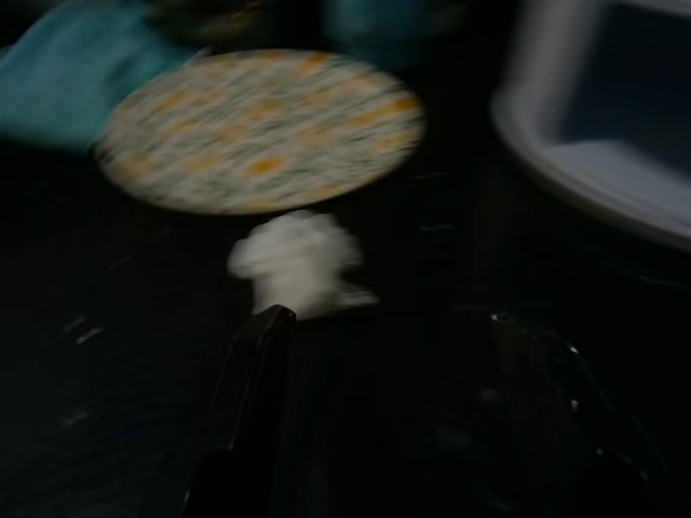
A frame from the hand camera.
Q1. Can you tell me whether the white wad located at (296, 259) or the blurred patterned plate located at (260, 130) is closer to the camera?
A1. The white wad.

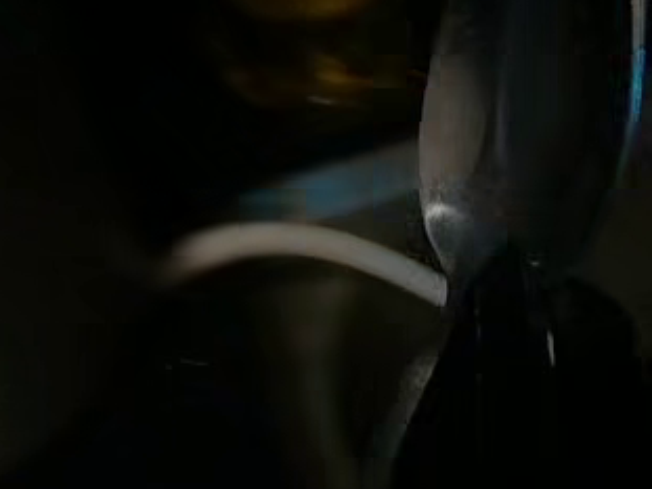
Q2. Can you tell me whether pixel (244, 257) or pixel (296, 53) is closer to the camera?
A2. Pixel (244, 257).

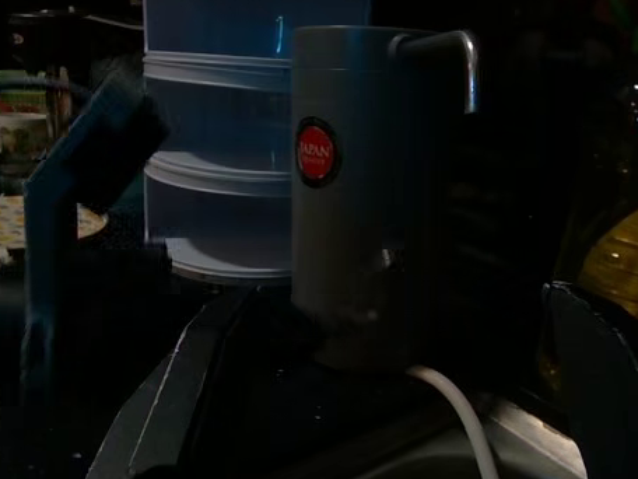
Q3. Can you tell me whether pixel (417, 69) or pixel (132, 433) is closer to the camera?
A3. Pixel (132, 433).

